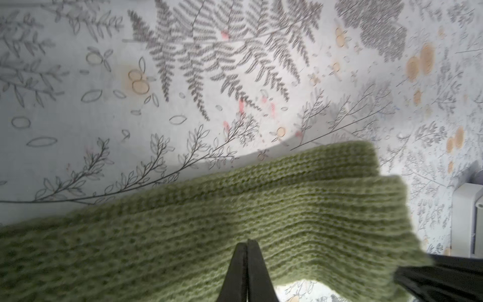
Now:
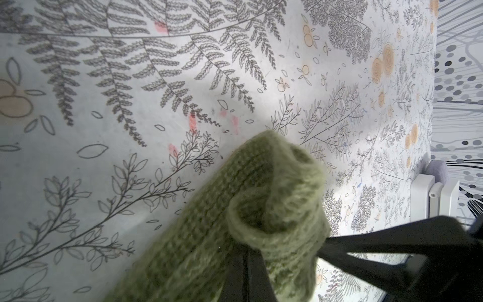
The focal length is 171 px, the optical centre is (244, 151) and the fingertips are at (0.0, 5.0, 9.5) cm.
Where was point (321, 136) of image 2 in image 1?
[349, 128]
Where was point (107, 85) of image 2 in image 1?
[189, 75]
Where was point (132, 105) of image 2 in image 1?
[203, 90]
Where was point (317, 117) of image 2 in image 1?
[345, 110]
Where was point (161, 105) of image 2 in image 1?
[221, 91]
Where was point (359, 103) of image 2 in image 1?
[391, 100]
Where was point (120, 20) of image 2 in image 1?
[200, 31]
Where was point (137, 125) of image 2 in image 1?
[205, 104]
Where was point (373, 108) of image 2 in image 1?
[407, 106]
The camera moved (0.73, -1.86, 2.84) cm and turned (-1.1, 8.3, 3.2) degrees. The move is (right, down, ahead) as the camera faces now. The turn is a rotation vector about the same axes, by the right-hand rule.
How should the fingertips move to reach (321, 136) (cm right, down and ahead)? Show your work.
Same point in image 1: (349, 128)
Lens distortion: small
Corrected for the turn = (349, 128) rotated by (1.1, -8.3, -3.2) degrees = (316, 122)
Parallax in y = 122 - 136 = -14 px
Pixels from centre = 122 - 151 = -29 px
Depth = (focal length * move down - pixels from centre * move ahead) / parallax = (171 * (-1.86) - (-29) * 2.84) / (-14) = (-318.06 - (-82.36)) / (-14) = -235.7 / (-14) = 16.8 cm
Right of the camera = (x - centre x) * depth / focal length = (321 - 244) * 16.8 / 171 = 7.6 cm
Down from the camera = (y - centre y) * depth / focal length = (136 - 151) * 16.8 / 171 = -1.5 cm
Offset = (right, down, depth) - fingertips = (7.6, -1.5, 16.8) - (0.0, 5.0, 9.5) = (7.6, -6.5, 7.3) cm
If I closed now, would that point be between the fingertips? no
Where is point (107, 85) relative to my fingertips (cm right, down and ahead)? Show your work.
Same point in image 1: (189, 75)
Lens distortion: small
Corrected for the turn = (189, 75) rotated by (1.1, -8.3, -3.2) degrees = (155, 70)
Parallax in x = 155 - 107 = 48 px
Pixels from centre = 155 - 244 = -89 px
Depth = (focal length * move right - pixels from centre * move ahead) / parallax = (171 * 0.73 - (-89) * 2.84) / 48 = (124.83 - (-252.76)) / 48 = 377.59 / 48 = 7.9 cm
Right of the camera ≈ -6.4 cm
Down from the camera ≈ -2.9 cm
Offset = (right, down, depth) - fingertips = (-6.4, -2.9, 7.9) - (0.0, 5.0, 9.5) = (-6.4, -7.9, -1.6) cm
If I closed now, would that point be between the fingertips? no
